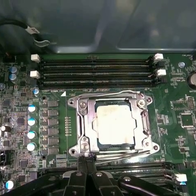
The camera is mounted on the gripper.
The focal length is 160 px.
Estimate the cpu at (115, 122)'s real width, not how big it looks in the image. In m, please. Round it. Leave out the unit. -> 0.05
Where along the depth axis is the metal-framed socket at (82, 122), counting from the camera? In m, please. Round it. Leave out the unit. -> 0.18
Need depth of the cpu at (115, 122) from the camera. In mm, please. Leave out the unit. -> 183
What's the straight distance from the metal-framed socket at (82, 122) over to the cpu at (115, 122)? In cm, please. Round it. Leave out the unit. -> 4
